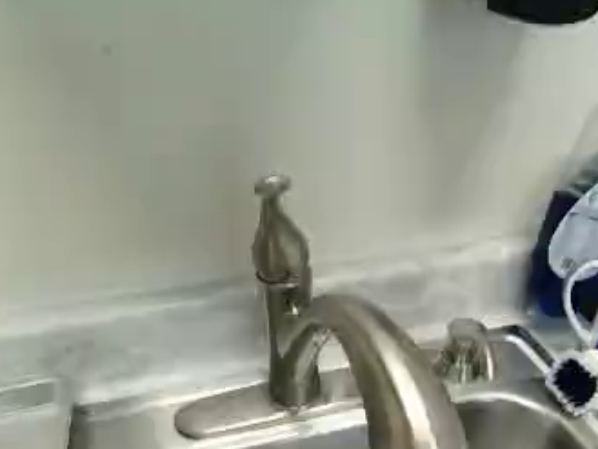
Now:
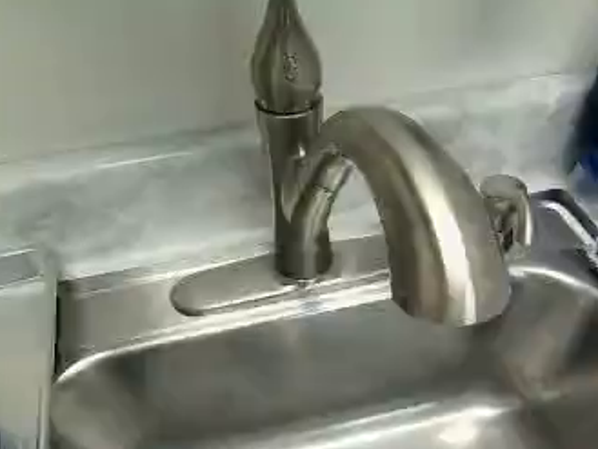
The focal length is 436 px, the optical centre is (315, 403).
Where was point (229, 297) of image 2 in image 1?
[228, 422]
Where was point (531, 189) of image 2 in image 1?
[492, 327]
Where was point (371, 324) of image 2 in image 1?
[357, 444]
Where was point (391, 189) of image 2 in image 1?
[364, 362]
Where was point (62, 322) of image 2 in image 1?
[73, 445]
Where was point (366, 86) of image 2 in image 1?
[346, 247]
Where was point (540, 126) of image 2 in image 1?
[495, 276]
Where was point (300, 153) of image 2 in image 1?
[293, 311]
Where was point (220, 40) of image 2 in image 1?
[228, 220]
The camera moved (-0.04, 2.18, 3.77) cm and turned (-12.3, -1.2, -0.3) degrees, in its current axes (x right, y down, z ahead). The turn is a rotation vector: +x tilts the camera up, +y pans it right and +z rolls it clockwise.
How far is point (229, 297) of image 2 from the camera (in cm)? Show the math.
Match in image 1: (228, 422)
Lens distortion: small
Without the rotation = (228, 422) rotated by (12.3, 1.2, 0.3) degrees = (236, 327)
Shift in y = 327 − 297 = 30 px
Pixels from centre = 327 − 403 = -76 px
Depth = (focal length × move down − pixels from centre × move ahead) / shift = (436 × 2.18 − (-76) × 3.77) / 30 = (950.48 − (-286.52)) / 30 = 1237 / 30 = 41.2 cm
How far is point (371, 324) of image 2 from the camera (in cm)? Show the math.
Match in image 1: (357, 444)
Lens distortion: small
Without the rotation = (357, 444) rotated by (12.3, 1.2, 0.3) degrees = (366, 350)
Shift in y = 350 − 324 = 26 px
Pixels from centre = 350 − 403 = -53 px
Depth = (focal length × move down − pixels from centre × move ahead) / shift = (436 × 2.18 − (-53) × 3.77) / 26 = (950.48 − (-199.81)) / 26 = 1150.29 / 26 = 44.2 cm
